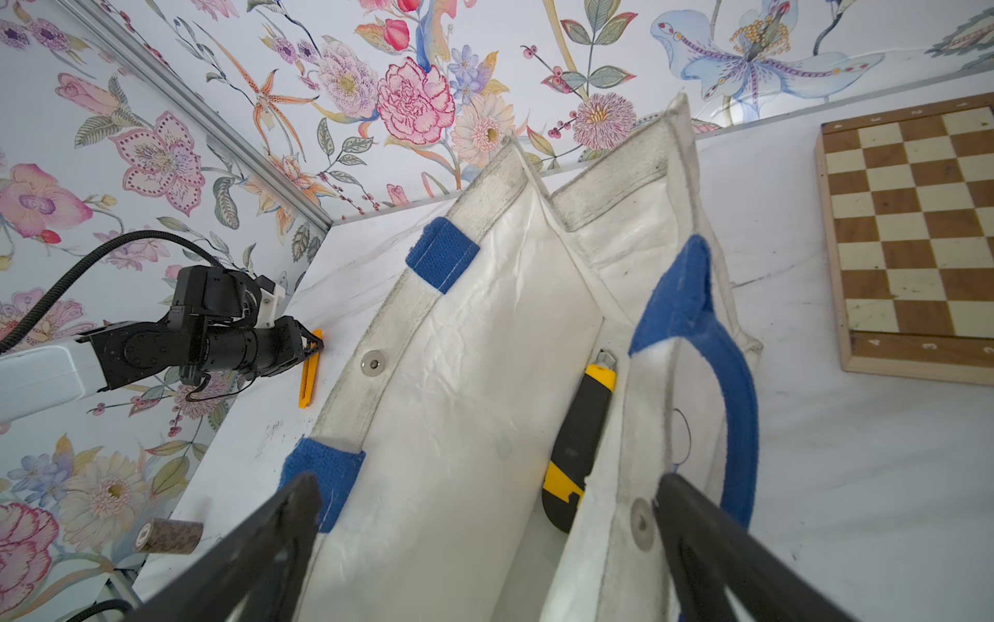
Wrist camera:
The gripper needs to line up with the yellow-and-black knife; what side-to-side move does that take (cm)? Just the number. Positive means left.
-8.4

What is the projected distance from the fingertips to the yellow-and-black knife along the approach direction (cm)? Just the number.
17.5

